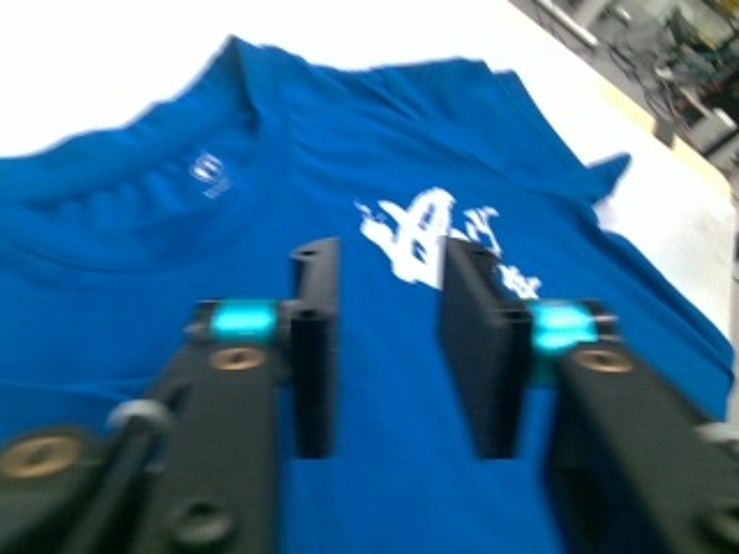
> distance camera the ribbed collar seen at x=208, y=174
(Unit: centimetres) A rough figure will do.
19 centimetres
> In terms of depth, which comes first from the camera: the point at x=396, y=444 or the point at x=654, y=437?
The point at x=654, y=437
> How far apart are the ribbed collar seen at x=208, y=174 and the point at x=54, y=409 in real space, point to point in centimetres? A rough figure will do.
10 centimetres
